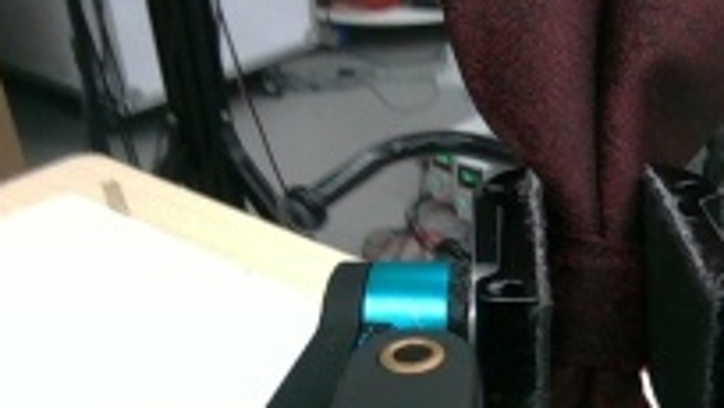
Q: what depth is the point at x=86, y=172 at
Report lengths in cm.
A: 69.6cm
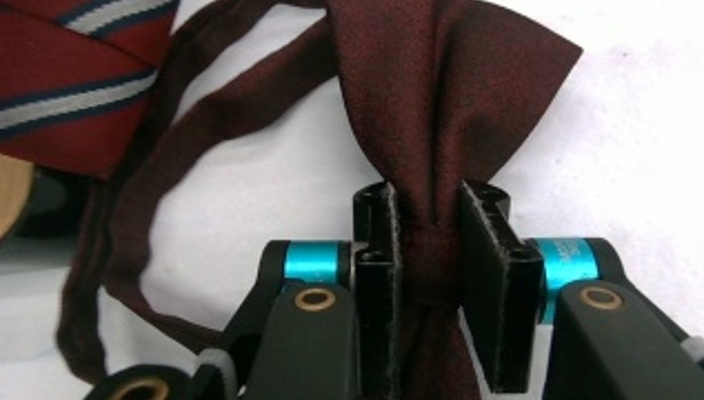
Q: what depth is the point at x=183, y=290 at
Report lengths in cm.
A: 12.6cm
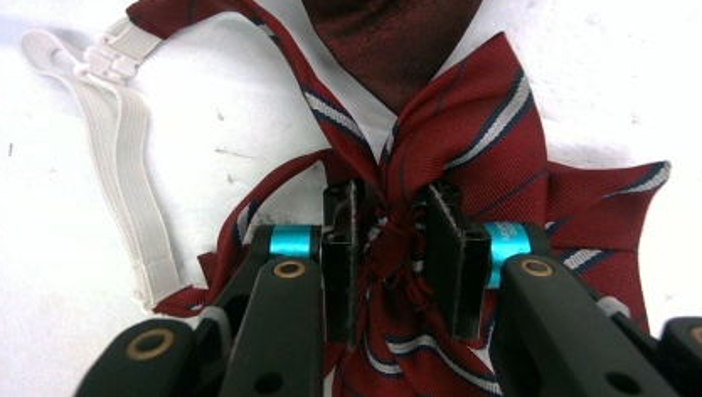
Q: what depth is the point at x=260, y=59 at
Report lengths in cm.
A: 11.8cm
